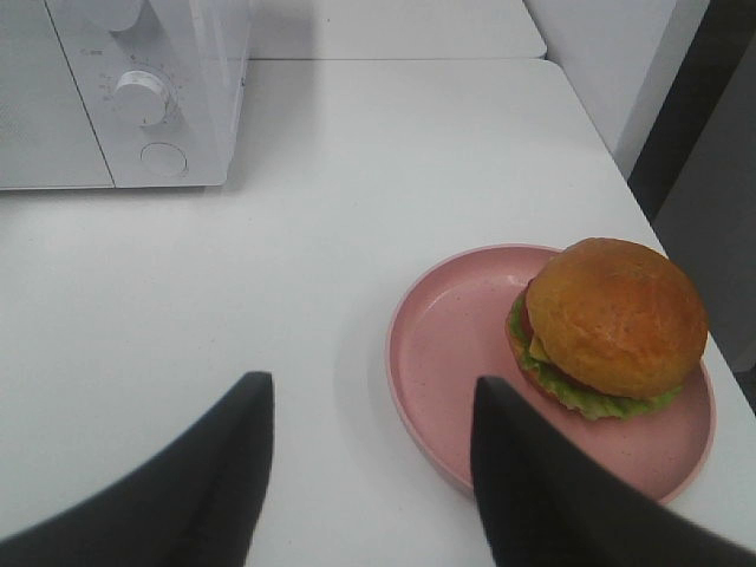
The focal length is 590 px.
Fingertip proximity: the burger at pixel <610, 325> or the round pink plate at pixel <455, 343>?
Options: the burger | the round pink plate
the burger
